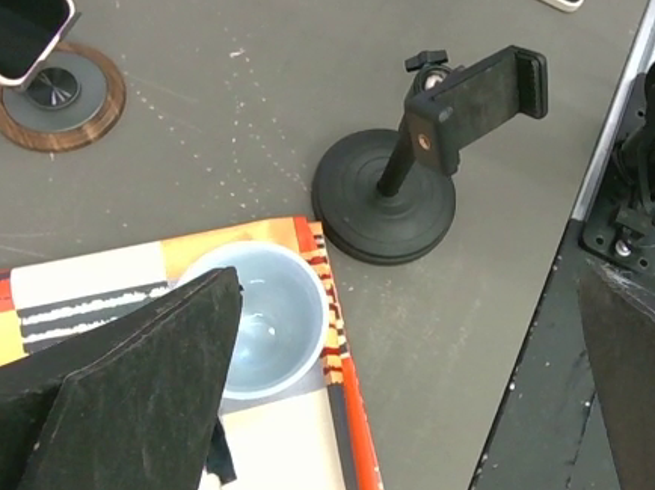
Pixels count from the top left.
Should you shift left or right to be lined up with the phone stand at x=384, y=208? Left
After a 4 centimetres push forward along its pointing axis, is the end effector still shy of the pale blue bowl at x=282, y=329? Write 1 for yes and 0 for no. 1
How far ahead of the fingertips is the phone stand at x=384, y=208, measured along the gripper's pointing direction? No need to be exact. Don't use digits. Twenty centimetres
